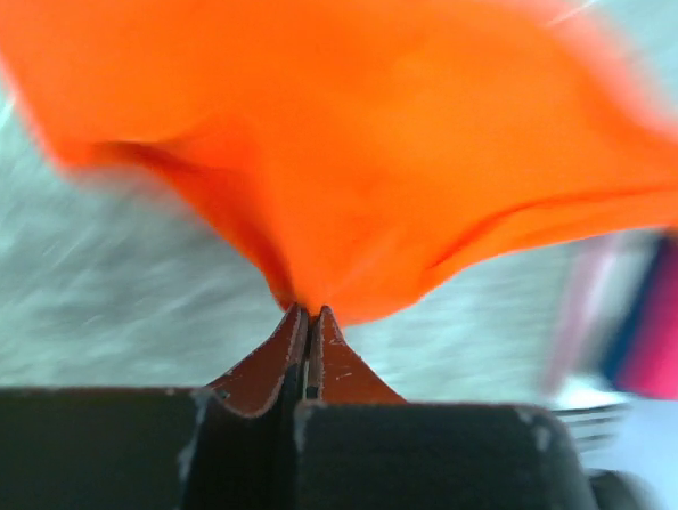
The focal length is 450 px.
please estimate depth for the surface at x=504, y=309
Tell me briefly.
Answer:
Depth: 44.6 cm.
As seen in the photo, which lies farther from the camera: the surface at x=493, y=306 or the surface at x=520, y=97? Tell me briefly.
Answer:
That would be the surface at x=493, y=306.
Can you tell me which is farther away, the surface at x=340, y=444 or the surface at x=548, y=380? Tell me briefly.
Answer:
The farther one is the surface at x=548, y=380.
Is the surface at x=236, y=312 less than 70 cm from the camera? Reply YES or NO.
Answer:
YES
